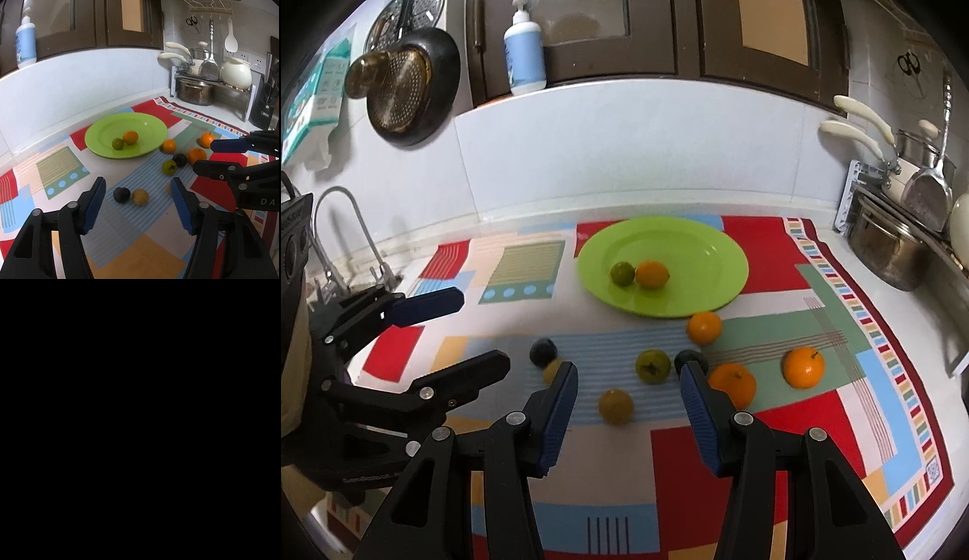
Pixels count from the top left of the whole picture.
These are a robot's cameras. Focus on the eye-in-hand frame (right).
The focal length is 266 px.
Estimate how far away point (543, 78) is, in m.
0.292
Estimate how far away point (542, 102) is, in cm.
29.9
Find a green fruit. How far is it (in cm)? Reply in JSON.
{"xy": [622, 272], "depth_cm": 30.1}
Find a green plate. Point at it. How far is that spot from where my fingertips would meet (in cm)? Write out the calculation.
Where the fingertips would meet: at (631, 369), depth ≈ 12.9 cm
Green plate: at (712, 241), depth ≈ 36.4 cm
Ahead = object depth − fingertip depth = 36.4 − 12.9 = 23.5 cm
Right of the fingertips ≈ 11.8 cm
Down from the fingertips ≈ -11.5 cm
Distance = √(ahead² + right² + down²) = √(23.5² + 11.8² + (-11.5)²) = 28.7 cm
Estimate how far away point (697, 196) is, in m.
0.412
